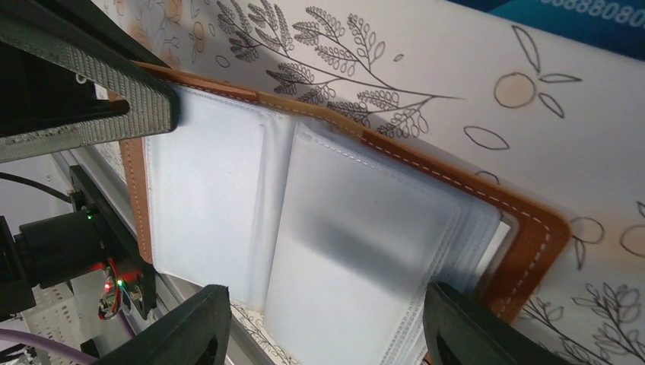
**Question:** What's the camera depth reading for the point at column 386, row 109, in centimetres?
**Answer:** 9.7 centimetres

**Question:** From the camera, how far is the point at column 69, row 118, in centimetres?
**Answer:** 11.6 centimetres

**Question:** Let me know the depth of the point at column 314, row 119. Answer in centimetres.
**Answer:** 10.9 centimetres

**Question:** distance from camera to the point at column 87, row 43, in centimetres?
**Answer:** 10.4 centimetres

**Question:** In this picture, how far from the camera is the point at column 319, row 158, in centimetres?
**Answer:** 10.5 centimetres

